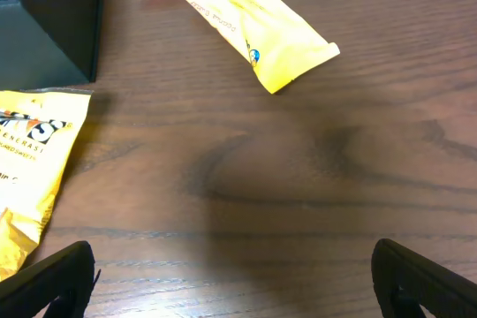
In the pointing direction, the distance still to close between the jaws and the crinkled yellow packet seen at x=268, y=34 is 14.6 cm.
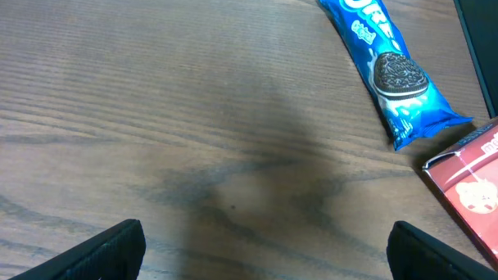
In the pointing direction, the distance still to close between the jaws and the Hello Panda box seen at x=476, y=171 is 7.8 cm.
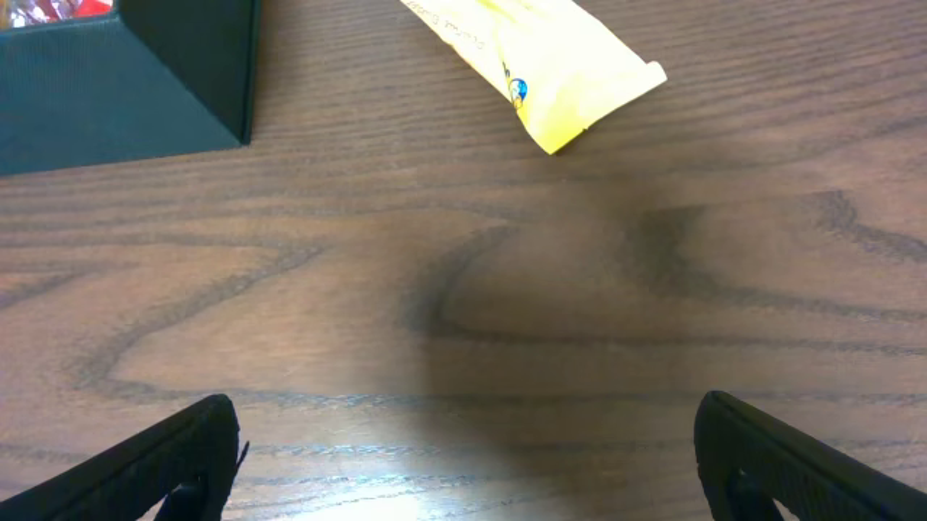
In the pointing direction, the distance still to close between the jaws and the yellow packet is 13.3 cm.
